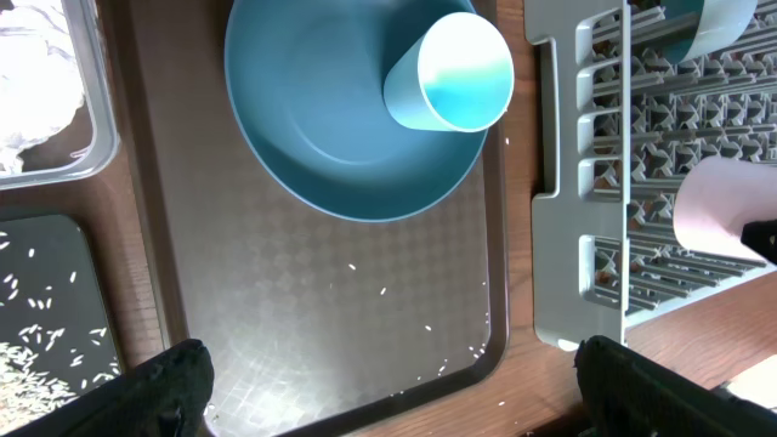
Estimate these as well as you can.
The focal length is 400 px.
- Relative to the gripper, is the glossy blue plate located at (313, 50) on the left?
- Yes
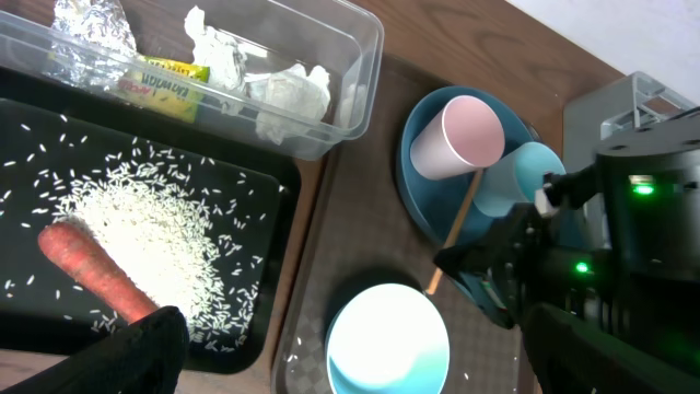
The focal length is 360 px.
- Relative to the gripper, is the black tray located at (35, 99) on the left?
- Yes
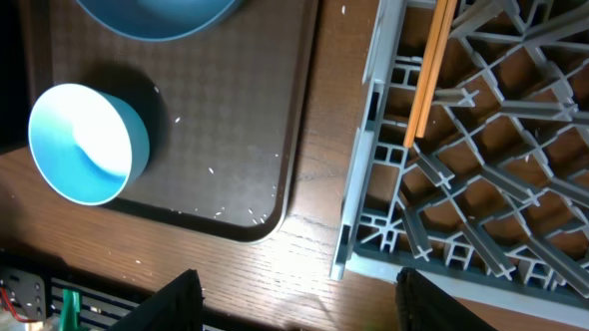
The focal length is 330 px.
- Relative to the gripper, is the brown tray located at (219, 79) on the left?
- Yes
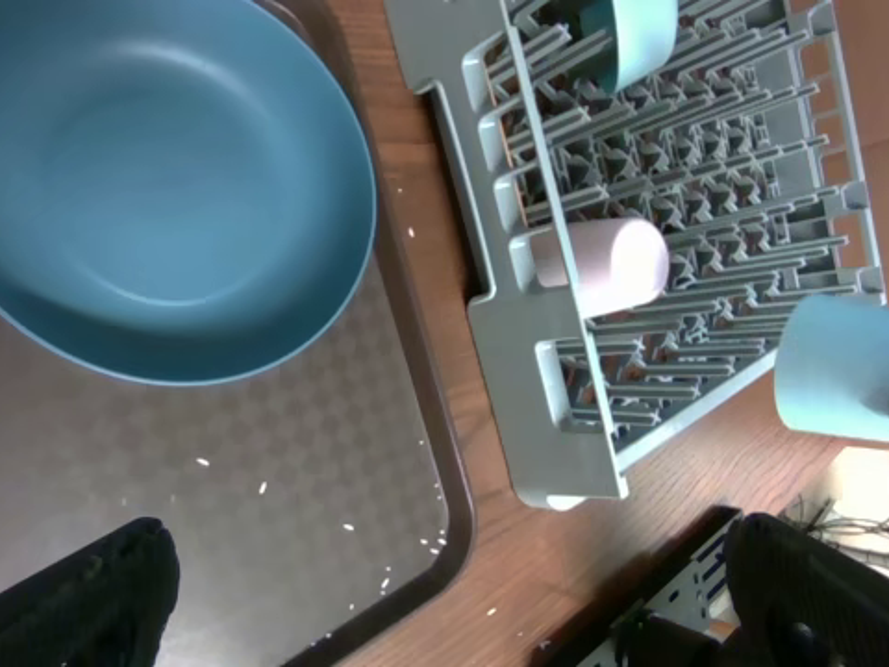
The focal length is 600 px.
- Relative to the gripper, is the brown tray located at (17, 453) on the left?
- Yes
